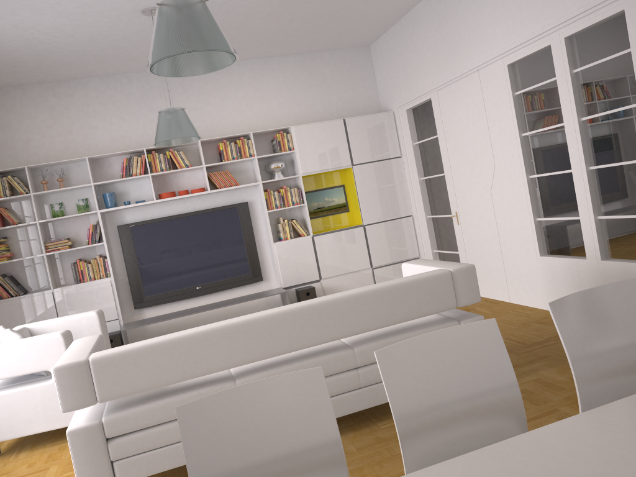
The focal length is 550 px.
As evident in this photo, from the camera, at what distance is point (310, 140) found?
7.29m

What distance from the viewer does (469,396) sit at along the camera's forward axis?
189cm

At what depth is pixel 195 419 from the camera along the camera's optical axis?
5.50 feet

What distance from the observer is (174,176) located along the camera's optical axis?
7.10m

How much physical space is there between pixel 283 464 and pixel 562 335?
1097 mm

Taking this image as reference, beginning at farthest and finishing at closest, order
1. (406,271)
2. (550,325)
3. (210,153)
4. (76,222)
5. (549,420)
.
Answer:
1. (210,153)
2. (76,222)
3. (550,325)
4. (406,271)
5. (549,420)

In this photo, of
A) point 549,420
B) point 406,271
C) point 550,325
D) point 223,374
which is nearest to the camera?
point 549,420

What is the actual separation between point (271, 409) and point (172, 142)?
4.13 m

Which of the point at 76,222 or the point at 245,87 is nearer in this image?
the point at 76,222

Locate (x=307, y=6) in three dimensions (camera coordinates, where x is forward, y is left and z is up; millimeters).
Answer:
(5856, 109, 2344)

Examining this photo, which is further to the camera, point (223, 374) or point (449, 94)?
point (449, 94)

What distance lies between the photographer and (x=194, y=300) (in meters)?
7.16

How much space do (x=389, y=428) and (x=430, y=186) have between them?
15.5 ft

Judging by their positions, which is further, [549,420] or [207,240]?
[207,240]

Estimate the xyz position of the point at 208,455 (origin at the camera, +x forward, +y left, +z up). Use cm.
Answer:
(165, 33, -69)

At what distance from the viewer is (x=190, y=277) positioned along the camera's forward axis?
7.07 metres

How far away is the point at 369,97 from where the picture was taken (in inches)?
313

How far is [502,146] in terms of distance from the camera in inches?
216

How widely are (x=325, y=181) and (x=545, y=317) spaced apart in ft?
11.7

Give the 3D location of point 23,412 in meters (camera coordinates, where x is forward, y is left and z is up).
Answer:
(4.14, 2.21, -1.40)

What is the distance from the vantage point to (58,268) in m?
6.71

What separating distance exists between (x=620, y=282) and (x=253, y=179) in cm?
568

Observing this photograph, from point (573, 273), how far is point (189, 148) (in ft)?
15.6
